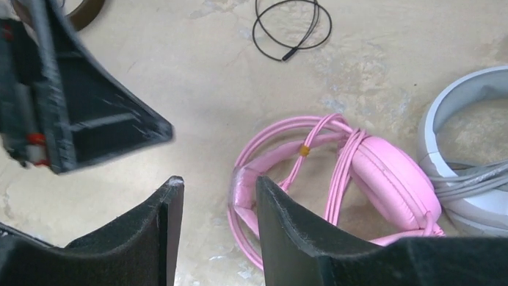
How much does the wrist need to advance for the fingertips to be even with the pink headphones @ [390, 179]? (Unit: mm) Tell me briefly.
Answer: Along the tool axis, the pink headphones @ [390, 179] sits beyond the tool tip by 69 mm.
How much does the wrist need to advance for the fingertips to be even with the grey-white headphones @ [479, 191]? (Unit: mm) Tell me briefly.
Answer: Along the tool axis, the grey-white headphones @ [479, 191] sits beyond the tool tip by 64 mm.
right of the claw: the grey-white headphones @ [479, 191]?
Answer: Yes
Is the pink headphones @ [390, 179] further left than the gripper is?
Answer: No
